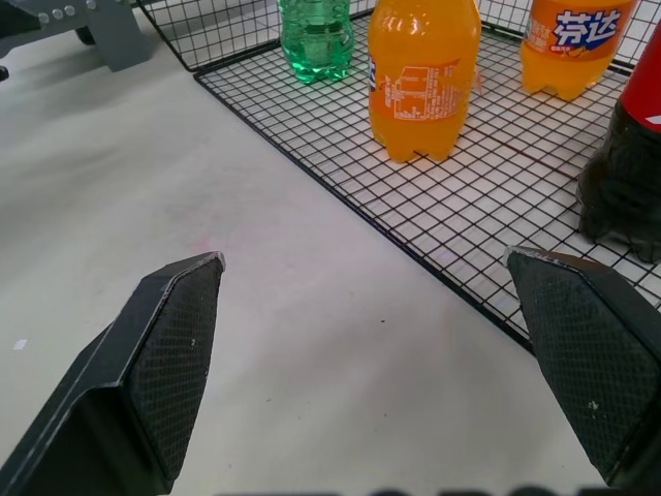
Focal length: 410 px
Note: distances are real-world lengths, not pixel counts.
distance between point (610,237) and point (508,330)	7.7cm
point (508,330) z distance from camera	17.2cm
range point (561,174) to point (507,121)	6.3cm
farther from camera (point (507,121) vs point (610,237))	point (507,121)
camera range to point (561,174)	24.1cm
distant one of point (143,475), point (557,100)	point (557,100)
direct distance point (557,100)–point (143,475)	33.8cm
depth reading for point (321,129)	29.6cm
